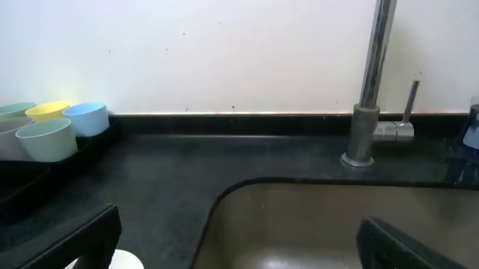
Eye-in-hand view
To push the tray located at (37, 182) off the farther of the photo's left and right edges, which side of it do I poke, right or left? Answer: left
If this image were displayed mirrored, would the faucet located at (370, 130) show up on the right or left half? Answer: left
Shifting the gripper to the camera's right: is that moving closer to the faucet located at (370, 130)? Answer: yes
